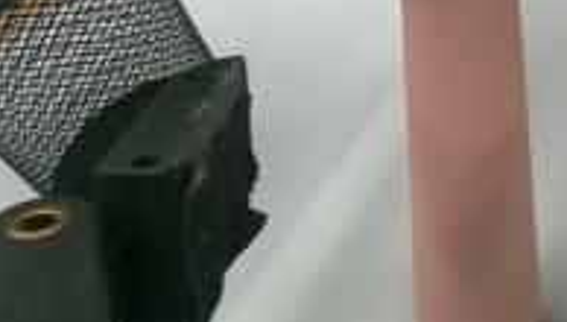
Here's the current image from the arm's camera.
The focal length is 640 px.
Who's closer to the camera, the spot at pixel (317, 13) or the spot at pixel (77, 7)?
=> the spot at pixel (77, 7)
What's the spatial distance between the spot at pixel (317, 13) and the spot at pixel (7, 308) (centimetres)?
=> 24.7 cm
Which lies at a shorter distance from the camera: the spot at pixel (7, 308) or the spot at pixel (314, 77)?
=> the spot at pixel (7, 308)
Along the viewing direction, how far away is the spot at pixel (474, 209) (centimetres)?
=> 11.7 cm
